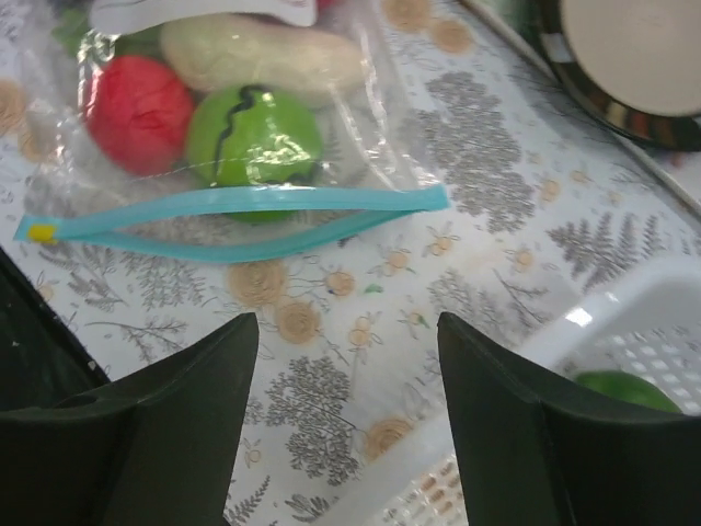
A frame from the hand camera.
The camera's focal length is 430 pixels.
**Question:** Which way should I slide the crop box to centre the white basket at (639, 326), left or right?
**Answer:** right

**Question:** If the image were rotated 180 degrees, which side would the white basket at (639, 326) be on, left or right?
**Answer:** left

